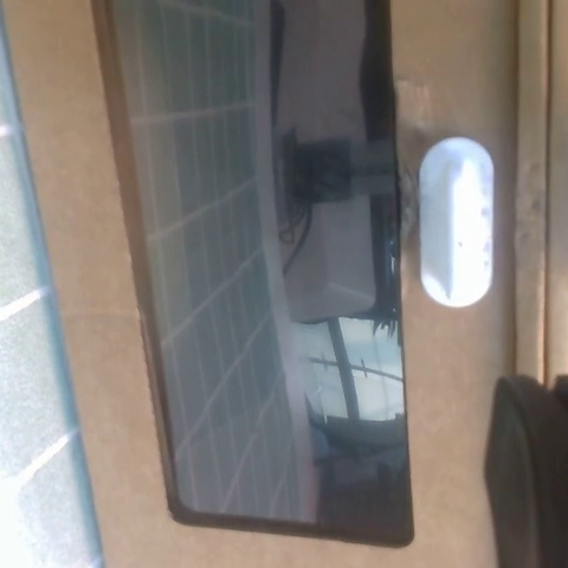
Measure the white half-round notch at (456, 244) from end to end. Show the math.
Actual span ~ 3.9 cm
Endpoints: (456, 137), (456, 307)
Span in the image = 307 - 137 = 170 px
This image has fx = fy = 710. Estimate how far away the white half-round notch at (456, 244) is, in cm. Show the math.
Depth = focal length * actual span / span in the image = 710 * 3.9 / 170 = 16.3 cm
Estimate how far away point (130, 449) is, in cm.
22.1
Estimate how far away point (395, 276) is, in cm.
18.2
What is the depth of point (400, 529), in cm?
19.9
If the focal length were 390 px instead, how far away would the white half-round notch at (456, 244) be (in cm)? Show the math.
Depth = focal length * actual span / span in the image = 390 * 3.9 / 170 = 8.9 cm
